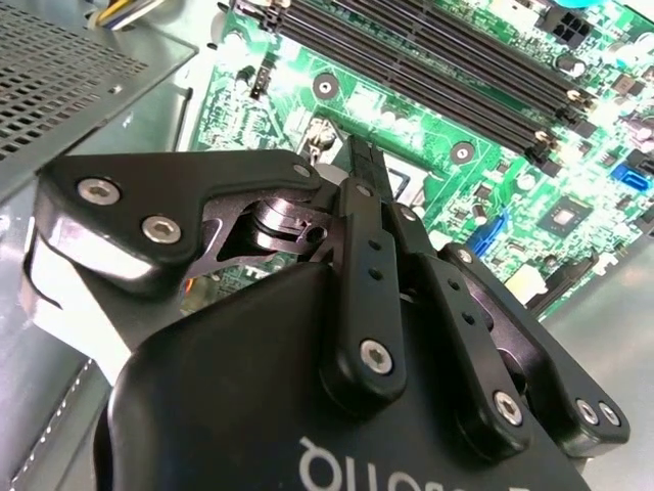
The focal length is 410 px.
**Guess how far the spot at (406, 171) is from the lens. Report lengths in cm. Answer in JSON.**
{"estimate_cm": 20.4}

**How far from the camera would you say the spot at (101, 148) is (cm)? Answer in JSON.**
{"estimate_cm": 11.7}

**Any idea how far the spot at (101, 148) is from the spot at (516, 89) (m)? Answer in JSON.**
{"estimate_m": 0.167}

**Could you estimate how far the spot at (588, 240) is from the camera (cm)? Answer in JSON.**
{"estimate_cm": 23.0}

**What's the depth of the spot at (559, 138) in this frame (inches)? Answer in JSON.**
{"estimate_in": 7.2}

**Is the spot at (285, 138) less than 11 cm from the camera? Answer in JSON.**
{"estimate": false}

